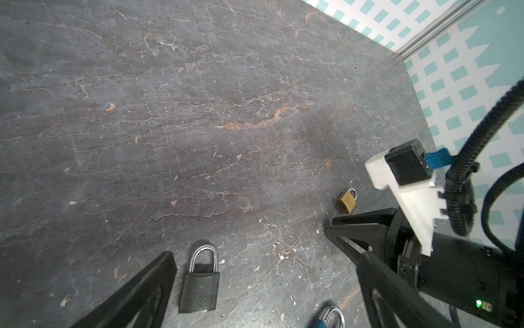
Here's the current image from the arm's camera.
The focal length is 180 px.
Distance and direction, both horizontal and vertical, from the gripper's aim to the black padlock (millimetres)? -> 58 mm to the left / 85 mm down
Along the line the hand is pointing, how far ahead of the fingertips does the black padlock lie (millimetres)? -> roughly 40 mm
